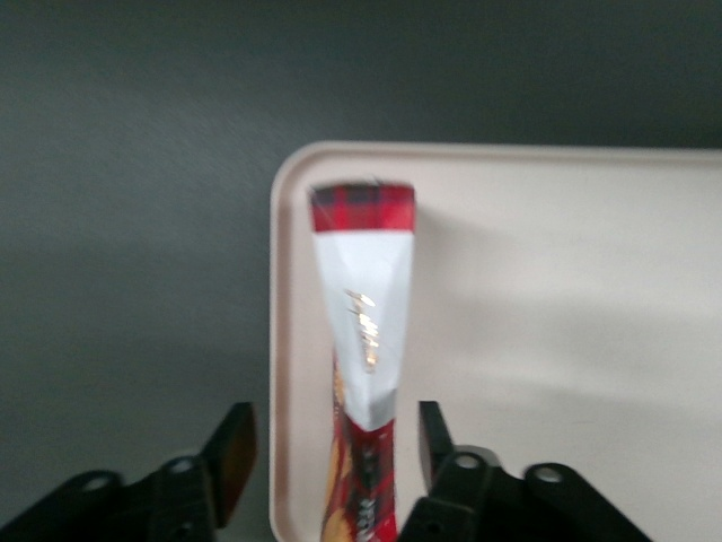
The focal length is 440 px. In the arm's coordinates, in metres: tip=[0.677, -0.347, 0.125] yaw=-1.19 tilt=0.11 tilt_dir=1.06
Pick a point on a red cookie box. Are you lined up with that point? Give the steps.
Red cookie box: at (364, 294)
Spot straight below the gripper: (333, 411)
Error right in the picture ≈ 0.014 m
Error up in the picture ≈ 0.047 m
Picture right, in the arm's axes = (cos(yaw), sin(yaw)) = (cos(-1.19), sin(-1.19)) = (0.372, -0.928)
Picture up, in the arm's axes = (-sin(yaw), cos(yaw)) = (0.928, 0.372)
Move = error right · picture right + error up · picture up = 0.014 · (0.372, -0.928) + 0.047 · (0.928, 0.372) = (0.049, 0.004) m
Goal = tip + move = (0.677, -0.347) + (0.049, 0.004) = (0.726, -0.343) m
Length of the move = √(0.049² + 0.004²) = 0.049 m
Lined up (within 0.02 m)? 0.049 ≥ 0.02, so no
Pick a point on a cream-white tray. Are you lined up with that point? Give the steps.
Cream-white tray: at (563, 339)
Spot straight below the gripper: (333, 411)
Error right in the picture ≈ 0.128 m
Error up in the picture ≈ 0.004 m
Picture right, in the arm's axes = (cos(yaw), sin(yaw)) = (cos(-1.19), sin(-1.19)) = (0.372, -0.928)
Picture up, in the arm's axes = (-sin(yaw), cos(yaw)) = (0.928, 0.372)
Move = error right · picture right + error up · picture up = 0.128 · (0.372, -0.928) + 0.004 · (0.928, 0.372) = (0.051, -0.117) m
Goal = tip + move = (0.677, -0.347) + (0.051, -0.117) = (0.728, -0.464) m
Length of the move = √(0.051² + (-0.117)²) = 0.128 m
Lined up (within 0.02 m)? 0.128 ≥ 0.02, so no
